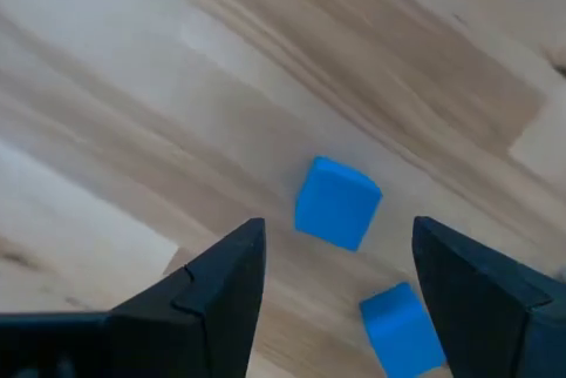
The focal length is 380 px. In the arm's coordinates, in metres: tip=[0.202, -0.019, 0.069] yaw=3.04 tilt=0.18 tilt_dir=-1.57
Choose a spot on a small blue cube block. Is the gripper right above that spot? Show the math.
Small blue cube block: pixel (340, 195)
Going straight down, the gripper lands at: (334, 184)
Offset right in the picture ~ 0.003 m
Offset up in the picture ~ -0.006 m
Picture right, in the arm's axes = (cos(yaw), sin(yaw)) = (cos(3.04), sin(3.04)) = (-0.995, 0.101)
Picture up, in the arm's axes = (-sin(yaw), cos(yaw)) = (-0.101, -0.995)
Move = offset right * picture right + offset up * picture up = 0.003 * (-0.995, 0.101) + (-0.006) * (-0.101, -0.995) = (-0.002, 0.006) m
Target = tip + move = (0.202, -0.019) + (-0.002, 0.006) = (0.200, -0.013) m
Distance to move = sqrt((-0.002)**2 + 0.006**2) = 0.006 m
Lined up (within 0.02 m)? 0.006 < 0.02, so yes
